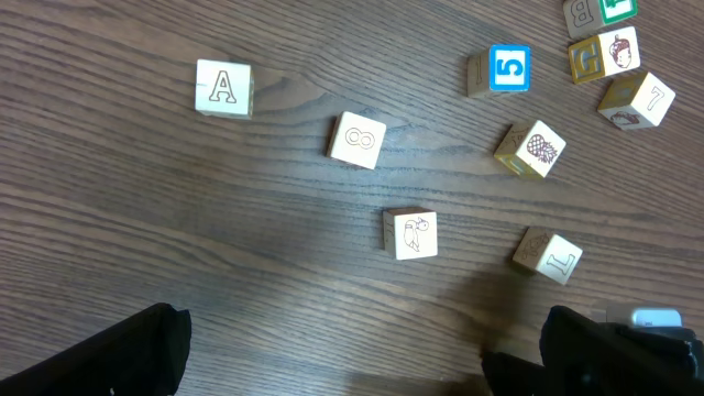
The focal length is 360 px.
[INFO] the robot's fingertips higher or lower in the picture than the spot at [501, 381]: higher
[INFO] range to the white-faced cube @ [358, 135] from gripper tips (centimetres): 15.0
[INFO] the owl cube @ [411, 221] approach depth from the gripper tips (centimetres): 13.7
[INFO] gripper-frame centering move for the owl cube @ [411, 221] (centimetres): right 3.9, down 4.6
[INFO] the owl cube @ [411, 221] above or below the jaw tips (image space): above
